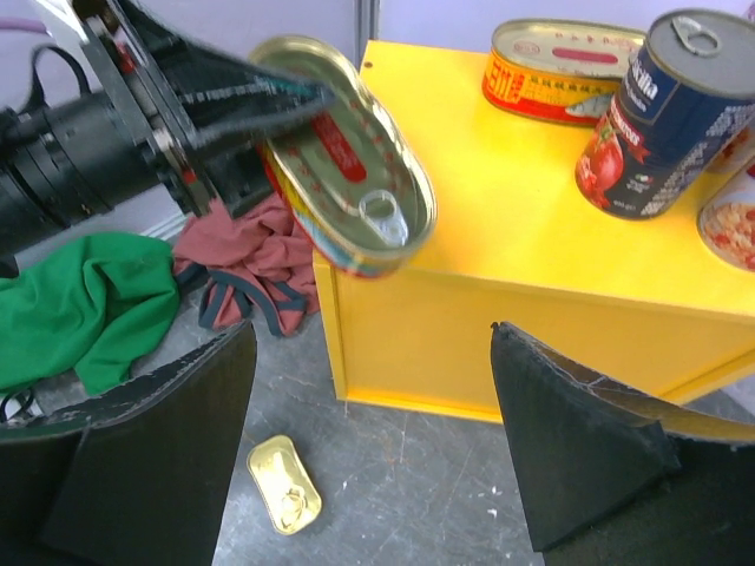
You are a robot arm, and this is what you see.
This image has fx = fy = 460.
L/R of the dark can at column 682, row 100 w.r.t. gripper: right
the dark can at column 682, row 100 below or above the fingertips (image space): above
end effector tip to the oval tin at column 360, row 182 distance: 5.2 inches
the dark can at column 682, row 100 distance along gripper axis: 5.9 inches
